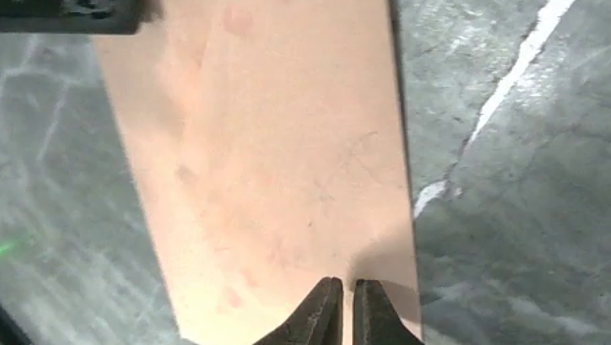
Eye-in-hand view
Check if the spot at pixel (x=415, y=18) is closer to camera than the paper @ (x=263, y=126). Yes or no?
yes

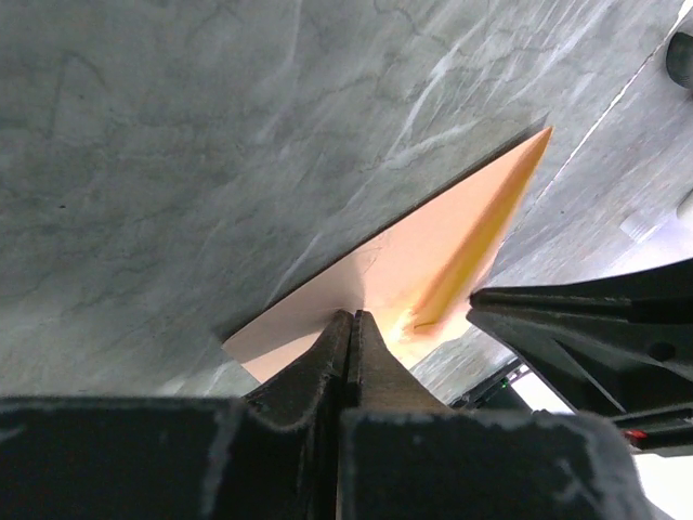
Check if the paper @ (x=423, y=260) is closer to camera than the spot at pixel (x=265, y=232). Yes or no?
no

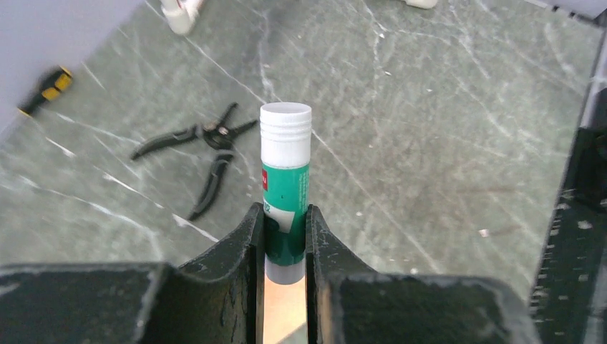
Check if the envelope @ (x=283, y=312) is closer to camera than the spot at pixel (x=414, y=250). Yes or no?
yes

